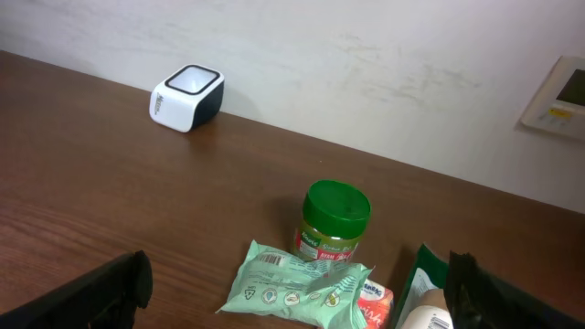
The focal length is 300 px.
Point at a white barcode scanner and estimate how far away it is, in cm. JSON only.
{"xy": [187, 95], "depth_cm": 50.5}
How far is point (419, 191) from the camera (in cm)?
52.8
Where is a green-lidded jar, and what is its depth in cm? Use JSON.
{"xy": [335, 206], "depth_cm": 28.1}
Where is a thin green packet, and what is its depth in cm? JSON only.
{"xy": [293, 289], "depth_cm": 24.4}
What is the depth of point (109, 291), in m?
0.078
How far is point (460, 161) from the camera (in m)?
0.598
